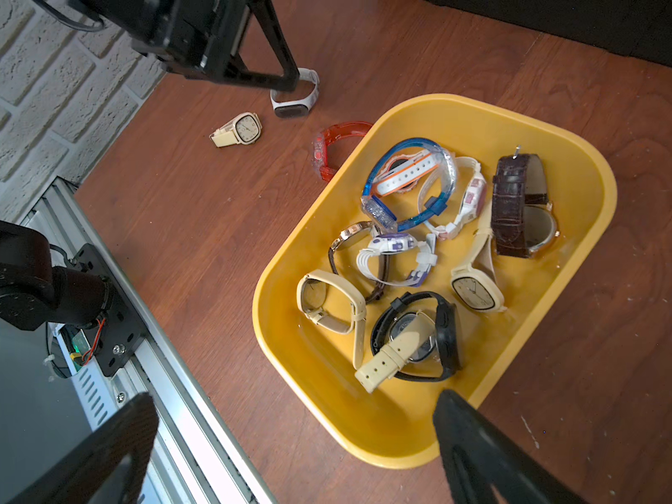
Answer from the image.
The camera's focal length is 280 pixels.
The spot at (93, 393) nearer to the lens than the spot at (416, 473)?
no

Does the camera see the spot at (630, 171) at a greater distance than the spot at (0, 113)?
no

Is the spot at (362, 410) nearer the camera than the spot at (59, 93), or is it the reverse?
spot at (362, 410)

